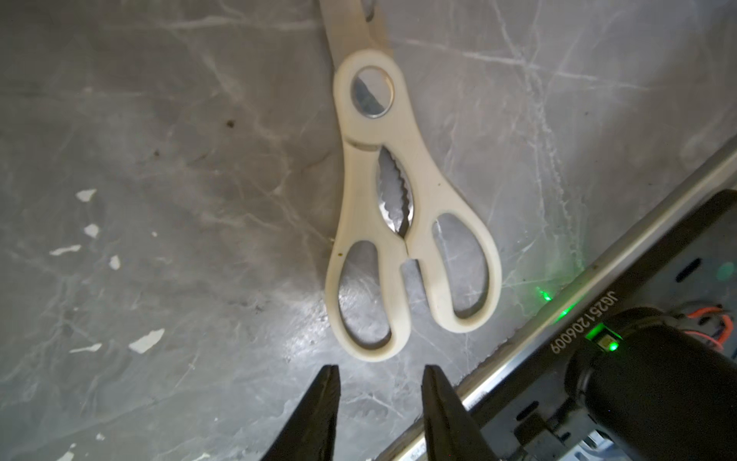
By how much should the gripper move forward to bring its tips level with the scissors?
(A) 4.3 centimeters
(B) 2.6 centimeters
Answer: A
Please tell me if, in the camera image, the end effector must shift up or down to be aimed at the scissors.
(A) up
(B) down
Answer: A
